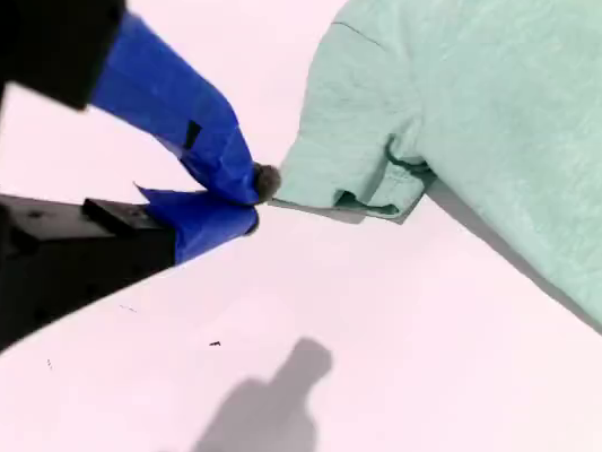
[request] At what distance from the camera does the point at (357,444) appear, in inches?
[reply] 5.8 in
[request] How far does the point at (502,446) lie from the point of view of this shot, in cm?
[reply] 12.7 cm
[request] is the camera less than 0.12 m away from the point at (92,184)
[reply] No
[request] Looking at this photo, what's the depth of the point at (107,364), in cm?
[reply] 21.5 cm
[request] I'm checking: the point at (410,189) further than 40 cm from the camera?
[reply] No
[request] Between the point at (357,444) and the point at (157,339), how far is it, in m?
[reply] 0.101 m
